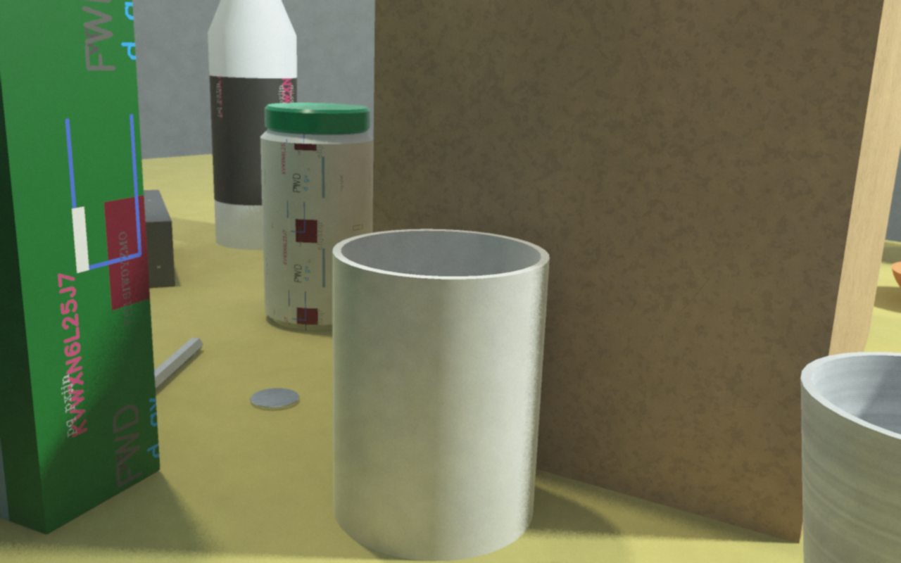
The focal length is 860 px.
what depth is the mug near [436, 390] at
Roughly is fine.
Approximately 0.29 m.
Give the depth of the coin near [274, 399] relative to the camera. Roughly is fine.
The camera is 0.44 m from the coin near [274, 399].
Who's farther from the camera here, pixel [19, 514] or the jar near [311, 204]?
It's the jar near [311, 204].
From where this photo was taken, how far away is pixel [255, 383]? Roughly is fine.
That's 0.47 m.
0.2 m — is pixel [559, 424] closer than that to the camera?
No
What's the z-distance of pixel [429, 167] from the camera? Roughly is fine.
Around 0.38 m.
